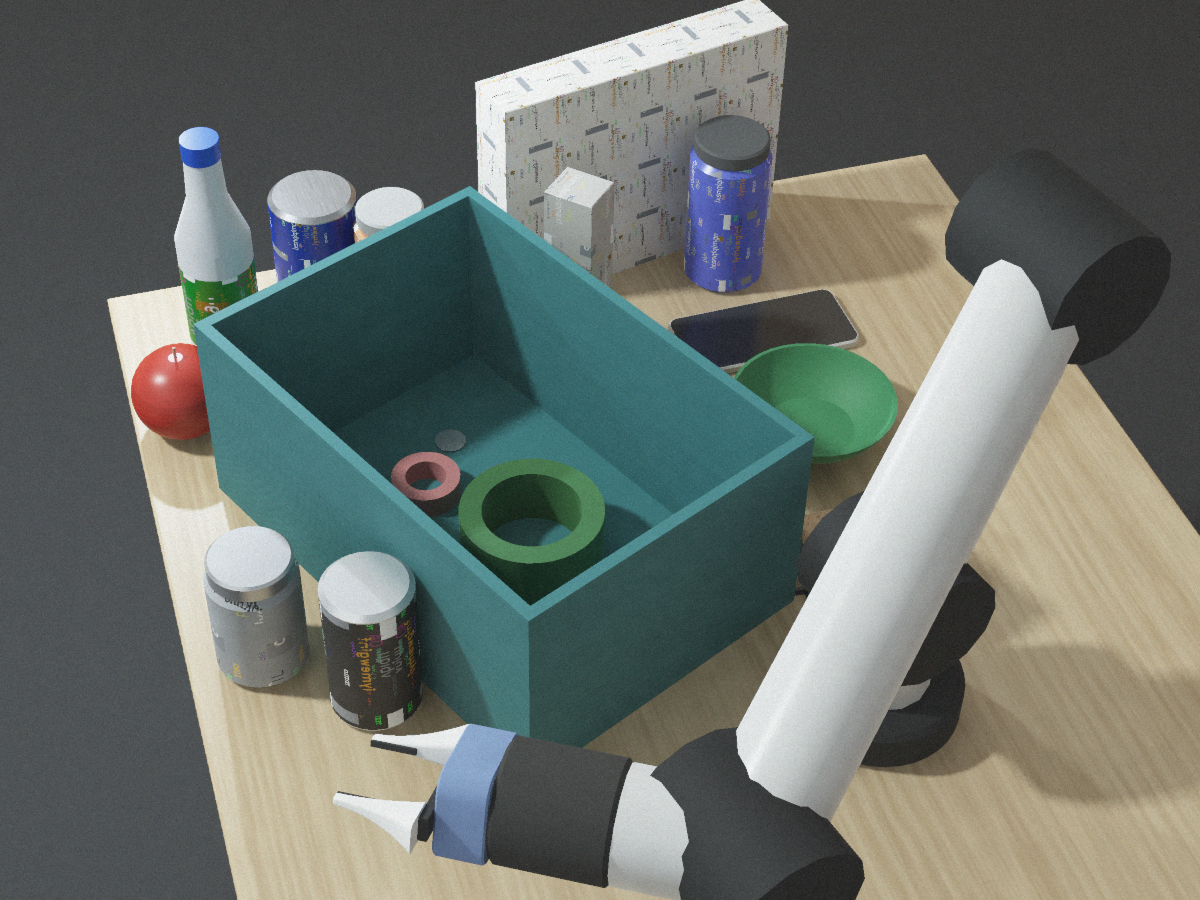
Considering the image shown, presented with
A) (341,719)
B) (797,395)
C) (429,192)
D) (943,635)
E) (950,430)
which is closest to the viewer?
(950,430)

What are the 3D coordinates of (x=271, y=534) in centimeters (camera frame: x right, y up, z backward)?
(-23.0, -5.9, -142.8)

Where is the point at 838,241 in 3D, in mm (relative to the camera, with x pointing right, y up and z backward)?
(216, 189, -1852)

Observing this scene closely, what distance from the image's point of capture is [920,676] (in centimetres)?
137.1

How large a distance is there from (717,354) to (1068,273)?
0.57 meters

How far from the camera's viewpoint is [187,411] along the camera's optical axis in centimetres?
160.5

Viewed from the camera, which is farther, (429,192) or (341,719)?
(429,192)

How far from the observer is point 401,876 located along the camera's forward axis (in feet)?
4.44

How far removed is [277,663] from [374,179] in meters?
1.57

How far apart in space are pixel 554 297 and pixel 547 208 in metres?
0.08

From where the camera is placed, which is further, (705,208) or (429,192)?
(429,192)

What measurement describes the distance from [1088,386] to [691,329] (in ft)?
1.11

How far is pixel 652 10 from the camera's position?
325.0 cm

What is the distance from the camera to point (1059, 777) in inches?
55.98

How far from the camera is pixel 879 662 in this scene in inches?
44.82

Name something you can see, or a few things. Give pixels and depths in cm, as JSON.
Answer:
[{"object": "phone", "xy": [766, 328], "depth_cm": 175.0}, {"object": "coin", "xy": [450, 441], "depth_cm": 164.7}]

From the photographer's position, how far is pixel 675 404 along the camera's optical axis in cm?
151.9

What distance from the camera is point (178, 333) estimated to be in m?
1.74
